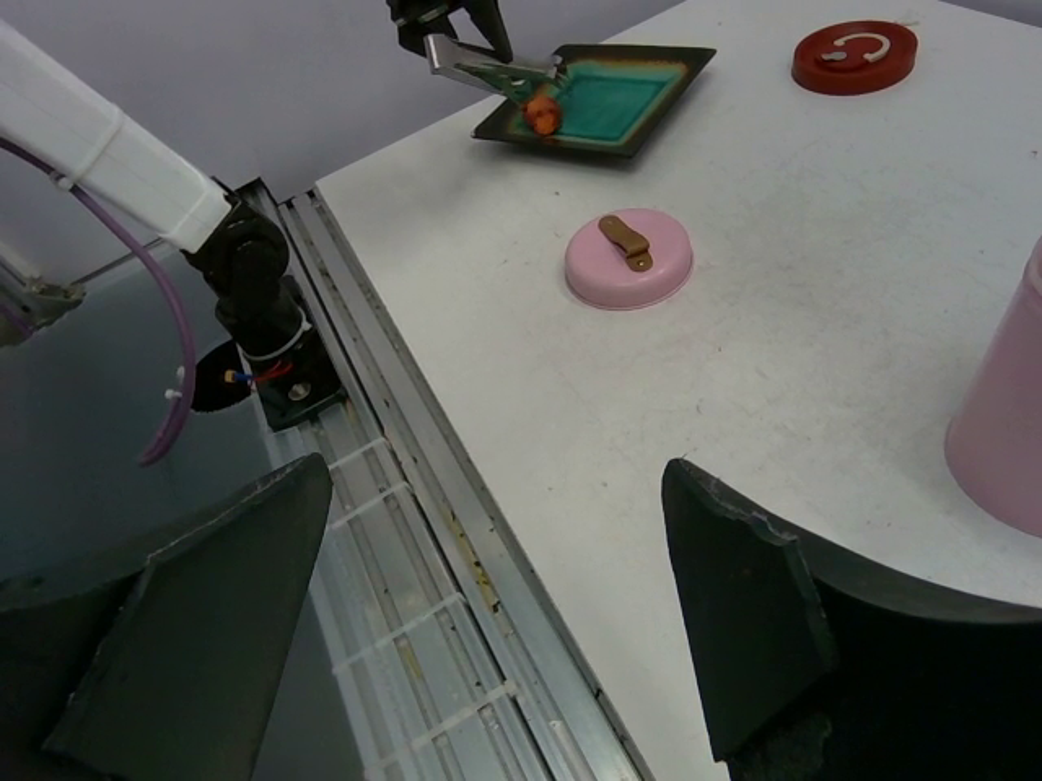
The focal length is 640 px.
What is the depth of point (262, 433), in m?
0.54
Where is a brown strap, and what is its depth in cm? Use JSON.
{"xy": [616, 231], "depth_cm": 54.4}
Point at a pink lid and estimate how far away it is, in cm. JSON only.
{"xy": [603, 277], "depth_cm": 52.2}
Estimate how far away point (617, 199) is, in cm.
61.8
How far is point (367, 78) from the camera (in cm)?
78.5
